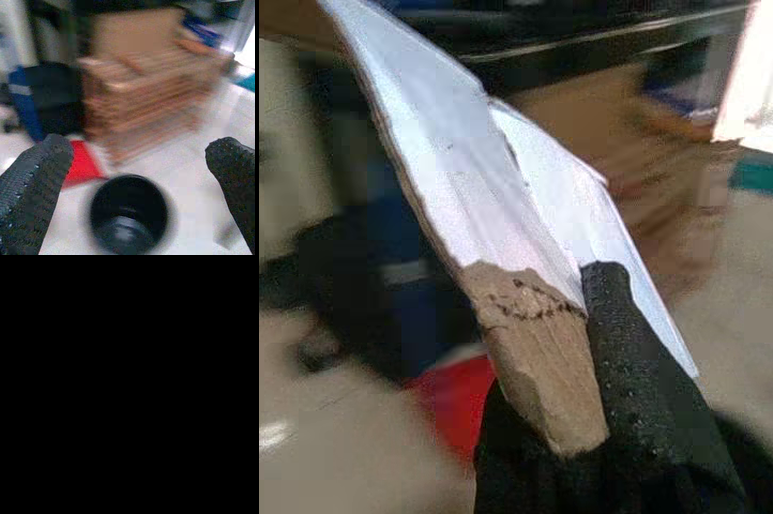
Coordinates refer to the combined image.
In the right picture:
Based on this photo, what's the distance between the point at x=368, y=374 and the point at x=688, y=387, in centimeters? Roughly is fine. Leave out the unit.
102
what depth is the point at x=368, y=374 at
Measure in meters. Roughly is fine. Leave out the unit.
0.99
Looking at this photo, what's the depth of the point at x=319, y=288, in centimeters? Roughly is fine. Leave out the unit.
97
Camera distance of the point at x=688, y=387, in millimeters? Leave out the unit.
62
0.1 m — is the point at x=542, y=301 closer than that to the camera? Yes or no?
yes
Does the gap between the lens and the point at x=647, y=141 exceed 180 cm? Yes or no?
no
